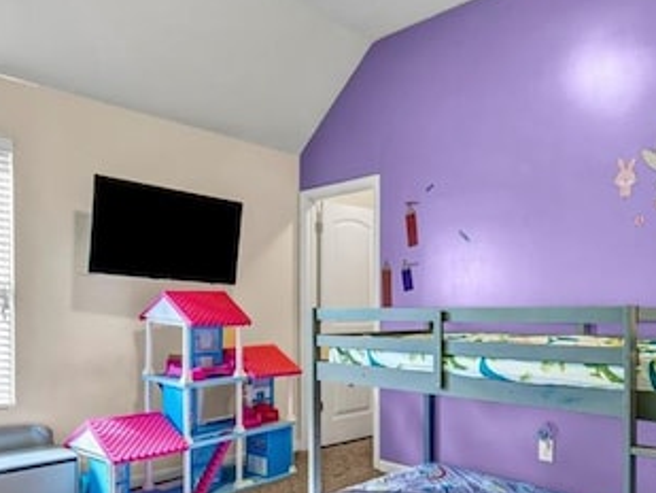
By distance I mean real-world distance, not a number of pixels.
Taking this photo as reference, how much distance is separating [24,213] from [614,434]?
10.7ft

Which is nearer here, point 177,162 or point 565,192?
point 565,192

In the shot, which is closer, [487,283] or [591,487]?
[591,487]

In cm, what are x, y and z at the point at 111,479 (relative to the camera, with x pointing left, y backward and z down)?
(106, -278, 114)

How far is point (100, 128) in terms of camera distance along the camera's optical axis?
11.8ft

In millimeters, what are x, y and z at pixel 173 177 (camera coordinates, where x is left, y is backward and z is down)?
(989, -3886, -419)

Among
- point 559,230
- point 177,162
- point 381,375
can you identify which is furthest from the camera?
point 177,162

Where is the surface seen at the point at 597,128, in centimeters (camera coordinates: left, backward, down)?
(-135, -309, -57)

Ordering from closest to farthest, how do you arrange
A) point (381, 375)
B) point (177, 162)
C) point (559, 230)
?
point (381, 375) < point (559, 230) < point (177, 162)

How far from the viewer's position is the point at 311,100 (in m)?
4.33

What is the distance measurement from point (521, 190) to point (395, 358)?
1314 millimetres

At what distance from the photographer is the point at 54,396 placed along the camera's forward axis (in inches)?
127

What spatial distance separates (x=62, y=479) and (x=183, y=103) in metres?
2.31

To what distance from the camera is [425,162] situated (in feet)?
12.5

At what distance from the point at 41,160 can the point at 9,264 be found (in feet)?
1.95

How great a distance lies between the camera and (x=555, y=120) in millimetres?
3252

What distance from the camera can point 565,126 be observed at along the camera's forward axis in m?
3.21

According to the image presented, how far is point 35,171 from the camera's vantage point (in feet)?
10.8

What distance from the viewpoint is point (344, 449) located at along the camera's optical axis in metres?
4.52

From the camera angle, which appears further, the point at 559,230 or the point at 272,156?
the point at 272,156

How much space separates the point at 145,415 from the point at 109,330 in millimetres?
561

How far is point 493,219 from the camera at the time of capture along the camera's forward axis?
344cm

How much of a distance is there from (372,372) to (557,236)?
127 centimetres
